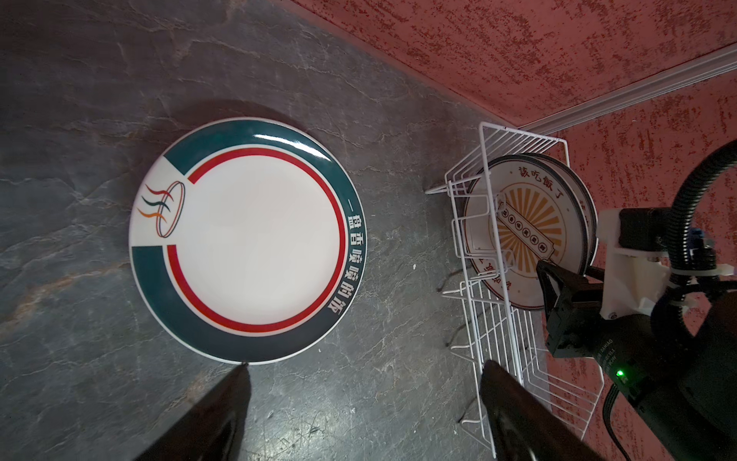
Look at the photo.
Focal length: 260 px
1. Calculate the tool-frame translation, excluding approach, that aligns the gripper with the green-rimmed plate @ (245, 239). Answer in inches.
4 to the left, then 1 down
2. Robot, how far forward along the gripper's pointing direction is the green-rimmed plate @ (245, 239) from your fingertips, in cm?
15
